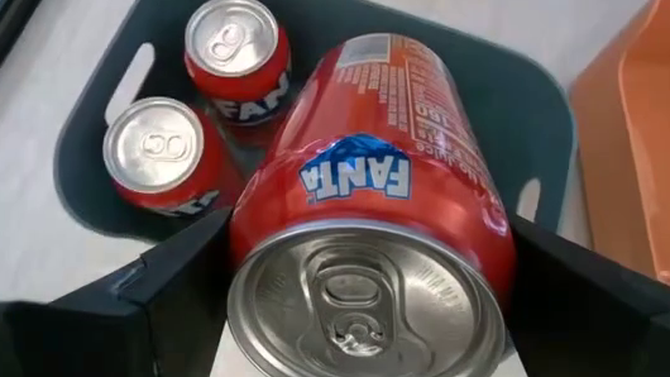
Gripper-to-red Fanta can at 382,167 alignment offset, please. Roughly is fine.
Answer: Move the gripper 0 cm right and 3 cm up.
At what distance from the camera does the red Fanta can at 382,167 appear? Roughly is fine.
Answer: The camera is 8 cm from the red Fanta can at 382,167.
